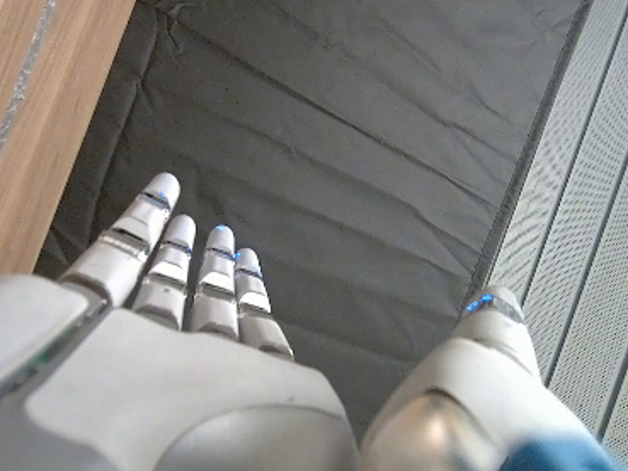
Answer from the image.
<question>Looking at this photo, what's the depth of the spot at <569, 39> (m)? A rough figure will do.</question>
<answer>0.90 m</answer>
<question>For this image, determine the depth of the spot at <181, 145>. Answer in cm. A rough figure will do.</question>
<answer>64 cm</answer>
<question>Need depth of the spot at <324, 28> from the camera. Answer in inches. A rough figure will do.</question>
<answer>28 in</answer>
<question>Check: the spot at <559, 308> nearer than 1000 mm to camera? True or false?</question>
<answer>False</answer>
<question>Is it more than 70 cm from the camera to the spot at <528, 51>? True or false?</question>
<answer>True</answer>
